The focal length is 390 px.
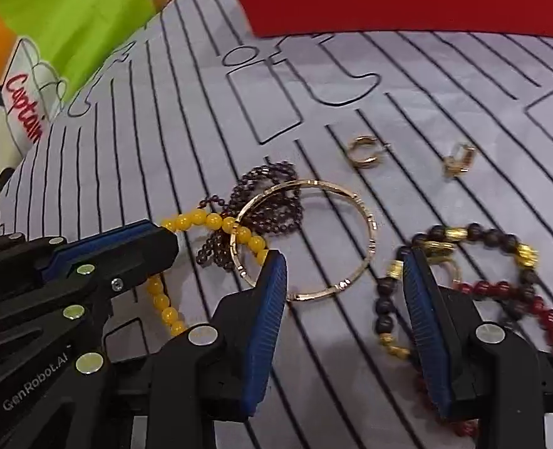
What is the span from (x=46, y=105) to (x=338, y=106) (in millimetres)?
303

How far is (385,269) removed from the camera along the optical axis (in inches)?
6.09

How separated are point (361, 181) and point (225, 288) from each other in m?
0.08

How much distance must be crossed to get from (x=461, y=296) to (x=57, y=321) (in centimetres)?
10.9

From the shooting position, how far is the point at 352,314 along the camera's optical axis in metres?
0.15

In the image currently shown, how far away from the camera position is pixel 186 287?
183mm

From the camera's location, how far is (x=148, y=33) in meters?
0.33

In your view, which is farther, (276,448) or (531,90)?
(531,90)

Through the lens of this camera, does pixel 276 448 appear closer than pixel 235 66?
Yes

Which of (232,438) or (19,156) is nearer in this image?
(232,438)

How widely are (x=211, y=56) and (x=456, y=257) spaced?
223 mm

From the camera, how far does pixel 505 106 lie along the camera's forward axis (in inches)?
6.56

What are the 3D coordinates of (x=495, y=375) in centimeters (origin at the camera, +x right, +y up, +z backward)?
(4.1, -3.1, -6.4)

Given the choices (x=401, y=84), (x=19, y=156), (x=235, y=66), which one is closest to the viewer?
(x=401, y=84)

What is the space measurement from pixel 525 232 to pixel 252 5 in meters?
0.22

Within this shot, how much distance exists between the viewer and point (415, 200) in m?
0.16

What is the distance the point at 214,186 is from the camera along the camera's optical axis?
0.678 ft

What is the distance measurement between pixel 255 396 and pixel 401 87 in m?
0.18

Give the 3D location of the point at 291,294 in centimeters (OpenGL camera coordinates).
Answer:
(0.6, -3.0, -16.4)

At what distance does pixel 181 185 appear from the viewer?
216 millimetres

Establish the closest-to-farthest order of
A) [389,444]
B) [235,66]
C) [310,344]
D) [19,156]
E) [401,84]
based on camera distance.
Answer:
[389,444] → [310,344] → [401,84] → [235,66] → [19,156]

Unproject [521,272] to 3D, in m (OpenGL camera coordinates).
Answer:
(0.091, -0.021, -0.126)

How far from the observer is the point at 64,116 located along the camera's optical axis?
31.0 cm
